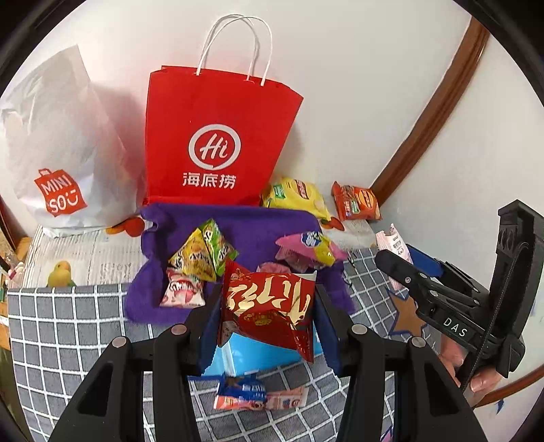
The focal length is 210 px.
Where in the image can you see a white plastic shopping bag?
[57, 153]

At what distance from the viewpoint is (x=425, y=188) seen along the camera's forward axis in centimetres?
51.5

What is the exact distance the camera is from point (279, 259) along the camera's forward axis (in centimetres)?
39.4

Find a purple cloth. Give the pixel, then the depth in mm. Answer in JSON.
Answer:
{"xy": [251, 227], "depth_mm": 425}

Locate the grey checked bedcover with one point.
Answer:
(68, 340)

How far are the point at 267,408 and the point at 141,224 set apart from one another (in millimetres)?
376

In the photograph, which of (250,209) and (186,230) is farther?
(250,209)

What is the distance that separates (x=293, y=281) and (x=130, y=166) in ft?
1.173

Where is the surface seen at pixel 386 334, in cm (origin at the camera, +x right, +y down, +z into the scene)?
(25.0, 20.7, 35.5)

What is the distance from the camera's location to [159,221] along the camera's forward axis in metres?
0.320

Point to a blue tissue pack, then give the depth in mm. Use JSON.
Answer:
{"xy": [261, 356], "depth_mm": 223}

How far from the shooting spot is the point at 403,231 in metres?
0.607

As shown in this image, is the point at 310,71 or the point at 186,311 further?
the point at 310,71

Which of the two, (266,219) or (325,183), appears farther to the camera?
(325,183)

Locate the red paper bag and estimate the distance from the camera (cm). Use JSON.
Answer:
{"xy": [217, 139], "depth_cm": 29.6}

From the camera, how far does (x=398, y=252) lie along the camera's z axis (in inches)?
6.80

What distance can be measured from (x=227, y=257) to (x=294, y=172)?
0.314 metres

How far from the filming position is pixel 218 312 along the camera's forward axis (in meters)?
0.093

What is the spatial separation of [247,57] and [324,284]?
441 mm

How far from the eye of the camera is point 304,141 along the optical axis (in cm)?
46.0

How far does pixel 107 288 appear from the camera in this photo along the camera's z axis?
0.241 m

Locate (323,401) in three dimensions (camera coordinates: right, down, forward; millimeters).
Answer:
(86, 256, 241)
